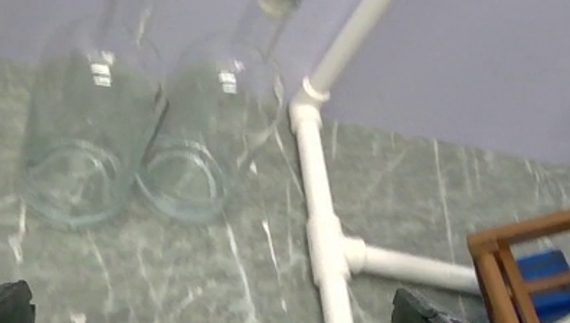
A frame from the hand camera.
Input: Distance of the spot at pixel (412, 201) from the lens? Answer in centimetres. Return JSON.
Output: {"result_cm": 72}
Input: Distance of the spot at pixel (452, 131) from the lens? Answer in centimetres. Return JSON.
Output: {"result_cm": 82}
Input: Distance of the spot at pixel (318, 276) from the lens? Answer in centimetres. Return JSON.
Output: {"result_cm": 56}
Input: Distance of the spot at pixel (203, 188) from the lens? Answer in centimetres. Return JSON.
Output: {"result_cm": 53}
